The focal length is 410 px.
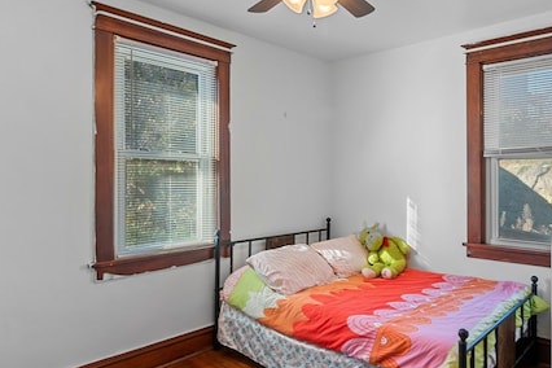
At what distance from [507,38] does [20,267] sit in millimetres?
3597

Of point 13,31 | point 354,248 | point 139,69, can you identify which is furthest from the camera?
point 354,248

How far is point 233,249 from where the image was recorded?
3.46m

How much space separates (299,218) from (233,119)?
1144 millimetres

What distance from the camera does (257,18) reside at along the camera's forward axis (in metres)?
3.16

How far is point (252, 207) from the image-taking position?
3.58 meters

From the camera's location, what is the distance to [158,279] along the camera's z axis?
3.05 metres

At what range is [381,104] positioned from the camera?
12.5ft

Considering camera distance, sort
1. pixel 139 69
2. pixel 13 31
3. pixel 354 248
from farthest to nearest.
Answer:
1. pixel 354 248
2. pixel 139 69
3. pixel 13 31

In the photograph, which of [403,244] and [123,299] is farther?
[403,244]

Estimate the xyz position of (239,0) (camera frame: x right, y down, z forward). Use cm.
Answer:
(-24, -125, 285)

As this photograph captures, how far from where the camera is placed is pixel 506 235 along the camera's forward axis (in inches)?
120

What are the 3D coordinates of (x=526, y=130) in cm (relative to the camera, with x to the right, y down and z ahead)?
(191, -41, 291)

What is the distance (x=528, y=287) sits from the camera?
9.00 ft

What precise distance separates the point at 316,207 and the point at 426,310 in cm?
186

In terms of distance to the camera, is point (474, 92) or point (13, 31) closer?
point (13, 31)

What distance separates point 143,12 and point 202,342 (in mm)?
2460

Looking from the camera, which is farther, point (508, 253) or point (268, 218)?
point (268, 218)

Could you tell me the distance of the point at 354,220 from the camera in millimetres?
4039

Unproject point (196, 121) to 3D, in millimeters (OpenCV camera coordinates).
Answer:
(-602, -486, 3283)

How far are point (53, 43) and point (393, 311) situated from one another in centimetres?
259

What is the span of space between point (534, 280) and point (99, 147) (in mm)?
3072

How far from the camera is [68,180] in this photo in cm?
267
